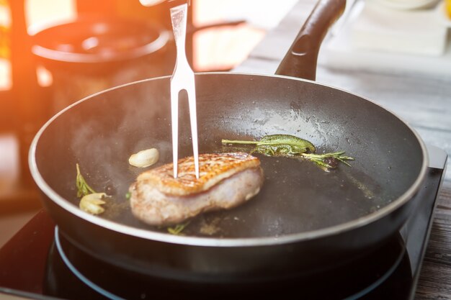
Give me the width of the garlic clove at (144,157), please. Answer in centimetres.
1.4 cm

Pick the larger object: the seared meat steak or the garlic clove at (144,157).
The seared meat steak

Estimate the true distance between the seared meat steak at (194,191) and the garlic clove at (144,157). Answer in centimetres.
9.6 cm

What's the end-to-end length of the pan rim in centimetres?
23.3 cm

